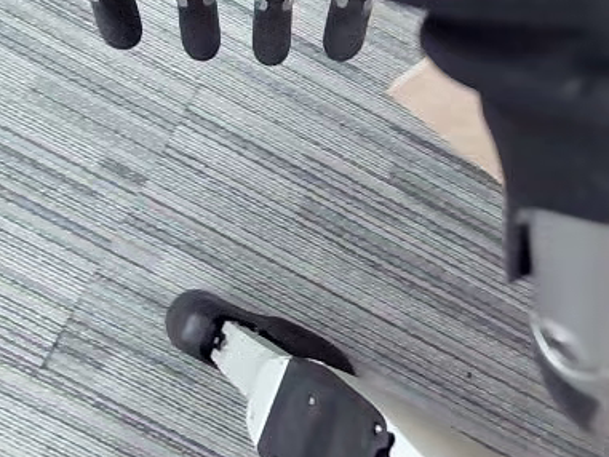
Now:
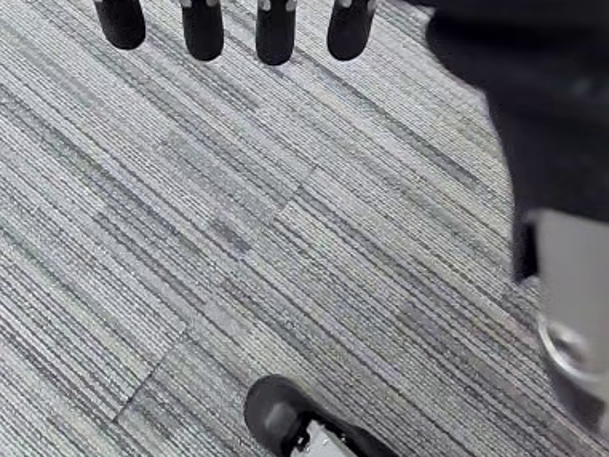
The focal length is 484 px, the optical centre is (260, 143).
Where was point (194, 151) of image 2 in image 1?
[68, 92]
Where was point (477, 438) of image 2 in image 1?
[380, 302]
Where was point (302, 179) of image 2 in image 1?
[187, 101]
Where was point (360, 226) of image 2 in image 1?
[251, 136]
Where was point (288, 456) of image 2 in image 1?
[209, 357]
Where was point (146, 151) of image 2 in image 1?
[15, 102]
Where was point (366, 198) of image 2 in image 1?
[254, 108]
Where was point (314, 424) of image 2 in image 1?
[228, 324]
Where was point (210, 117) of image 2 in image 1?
[77, 53]
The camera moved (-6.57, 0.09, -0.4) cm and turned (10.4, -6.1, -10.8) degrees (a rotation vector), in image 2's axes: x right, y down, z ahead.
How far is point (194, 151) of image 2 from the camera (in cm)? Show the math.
In image 1: (68, 92)
Lens distortion: small
With the camera's turn undone = (68, 92) rotated by (-10.4, 6.1, 10.8) degrees = (131, 151)
Disparity in x = 131 − 194 = -63 px
Pixels from centre = 131 − 260 = -129 px
Depth = (focal length × move right − pixels from centre × move ahead) ÷ disparity = (484 × (-6.57) − (-129) × (-0.4)) ÷ (-63) = (-3179.88 − 51.6) ÷ (-63) = -3231.48 ÷ (-63) = 51.3 cm
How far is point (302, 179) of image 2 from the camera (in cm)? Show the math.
In image 1: (187, 101)
Lens distortion: small
With the camera's turn undone = (187, 101) rotated by (-10.4, 6.1, 10.8) degrees = (240, 181)
Disparity in x = 240 − 302 = -62 px
Pixels from centre = 240 − 260 = -20 px
Depth = (focal length × move right − pixels from centre × move ahead) ÷ disparity = (484 × (-6.57) − (-20) × (-0.4)) ÷ (-62) = (-3179.88 − 8) ÷ (-62) = -3187.88 ÷ (-62) = 51.4 cm
